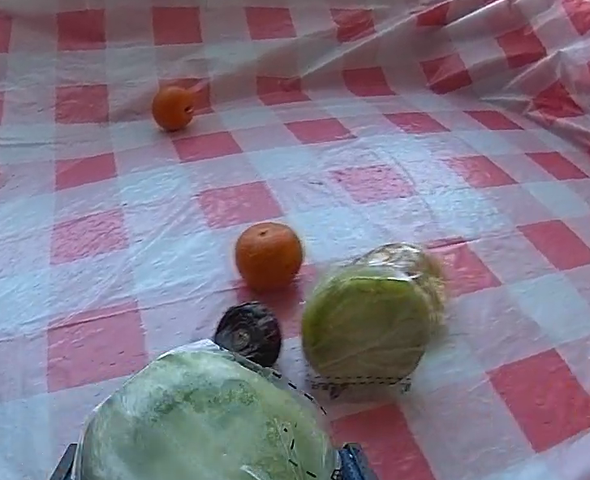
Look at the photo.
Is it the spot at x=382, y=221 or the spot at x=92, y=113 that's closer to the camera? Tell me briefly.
The spot at x=382, y=221, by the look of it.
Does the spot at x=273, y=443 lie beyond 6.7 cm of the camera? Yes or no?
yes
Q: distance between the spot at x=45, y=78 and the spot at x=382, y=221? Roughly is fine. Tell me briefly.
I'd say 39 cm.
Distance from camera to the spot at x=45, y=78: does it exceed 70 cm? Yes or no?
no
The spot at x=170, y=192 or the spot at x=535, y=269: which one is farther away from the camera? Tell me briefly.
Probably the spot at x=170, y=192.
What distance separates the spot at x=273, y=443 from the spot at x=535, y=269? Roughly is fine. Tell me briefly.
~29 cm
